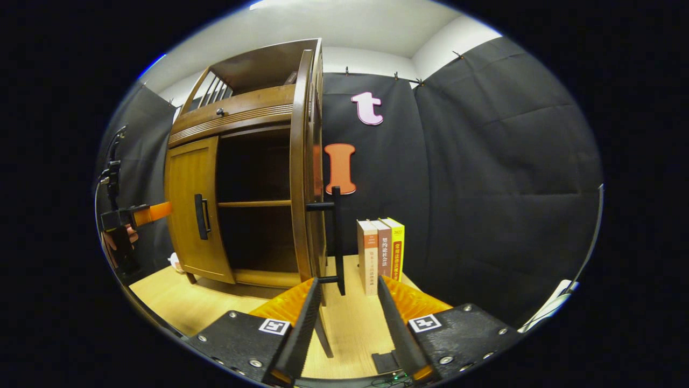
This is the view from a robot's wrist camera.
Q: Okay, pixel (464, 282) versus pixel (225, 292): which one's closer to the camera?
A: Pixel (225, 292)
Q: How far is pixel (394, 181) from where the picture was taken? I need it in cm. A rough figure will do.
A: Approx. 100 cm
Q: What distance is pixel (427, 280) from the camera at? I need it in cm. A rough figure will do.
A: Approx. 94 cm
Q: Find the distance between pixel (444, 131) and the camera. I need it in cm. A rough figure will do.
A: Approx. 84 cm
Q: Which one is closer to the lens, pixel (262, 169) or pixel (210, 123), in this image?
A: Pixel (210, 123)
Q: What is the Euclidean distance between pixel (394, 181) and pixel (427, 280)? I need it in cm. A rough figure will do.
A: Approx. 78 cm
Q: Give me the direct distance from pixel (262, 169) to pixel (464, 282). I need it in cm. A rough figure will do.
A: Approx. 127 cm
